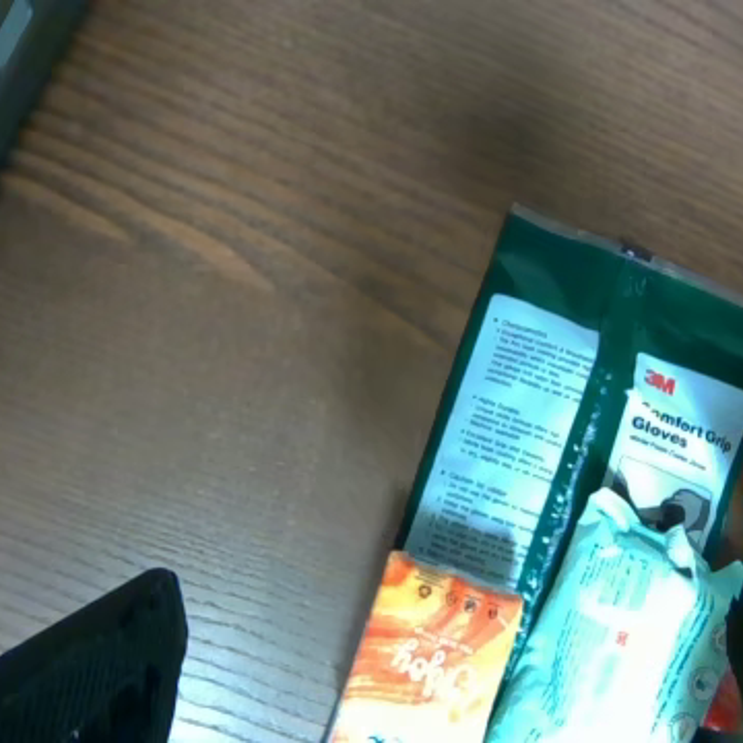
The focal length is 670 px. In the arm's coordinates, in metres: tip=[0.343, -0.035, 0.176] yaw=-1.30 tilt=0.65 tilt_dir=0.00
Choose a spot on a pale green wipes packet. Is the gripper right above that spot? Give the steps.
Pale green wipes packet: at (624, 657)
Spot straight below the gripper: (361, 528)
Gap right in the image: about 0.094 m
Gap up in the image: about -0.045 m
Image right, in the arm's axes = (cos(yaw), sin(yaw)) = (cos(-1.30), sin(-1.30)) = (0.267, -0.964)
Image up, in the arm's axes = (-sin(yaw), cos(yaw)) = (0.964, 0.267)
Move = gap right * image right + gap up * image up = 0.094 * (0.267, -0.964) + (-0.045) * (0.964, 0.267) = (-0.018, -0.103) m
New position = tip + move = (0.343, -0.035) + (-0.018, -0.103) = (0.325, -0.138) m
Length of the move = sqrt((-0.018)^2 + (-0.103)^2) = 0.105 m
Lined up (within 0.02 m)? 0.105 >= 0.02, so no
